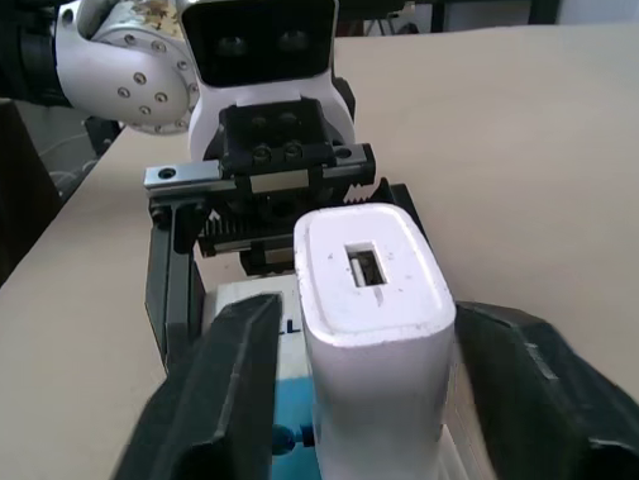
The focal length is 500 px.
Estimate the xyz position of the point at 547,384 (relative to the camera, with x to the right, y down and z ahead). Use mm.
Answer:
(33, 21, 71)

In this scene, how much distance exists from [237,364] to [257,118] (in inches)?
3.66

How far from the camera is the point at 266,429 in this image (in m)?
0.090

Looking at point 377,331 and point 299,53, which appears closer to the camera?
point 377,331

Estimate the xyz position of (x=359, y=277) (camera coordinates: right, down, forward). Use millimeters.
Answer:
(8, 7, 95)

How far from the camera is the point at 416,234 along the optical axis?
10.2cm

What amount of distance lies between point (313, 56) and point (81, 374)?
132mm

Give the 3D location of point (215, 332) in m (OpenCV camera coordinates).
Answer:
(-0.019, 0.017, 0.090)

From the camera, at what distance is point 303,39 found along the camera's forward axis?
0.454 ft

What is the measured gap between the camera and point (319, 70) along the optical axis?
0.151 meters

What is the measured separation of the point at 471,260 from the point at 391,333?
0.138 m

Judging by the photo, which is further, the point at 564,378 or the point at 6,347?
the point at 6,347

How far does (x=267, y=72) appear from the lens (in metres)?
0.148

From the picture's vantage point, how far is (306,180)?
0.153 metres

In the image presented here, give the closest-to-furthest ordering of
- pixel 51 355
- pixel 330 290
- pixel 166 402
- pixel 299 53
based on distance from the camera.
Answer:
pixel 166 402 < pixel 330 290 < pixel 299 53 < pixel 51 355

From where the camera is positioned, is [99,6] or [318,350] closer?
[318,350]

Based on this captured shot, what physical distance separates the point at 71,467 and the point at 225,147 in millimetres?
105

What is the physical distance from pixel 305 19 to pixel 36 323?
161 millimetres

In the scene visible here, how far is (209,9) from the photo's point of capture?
0.412ft

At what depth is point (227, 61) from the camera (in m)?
0.142

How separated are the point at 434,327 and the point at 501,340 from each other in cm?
1.7

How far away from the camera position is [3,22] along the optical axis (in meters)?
0.215

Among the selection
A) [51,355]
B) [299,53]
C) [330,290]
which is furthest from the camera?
[51,355]
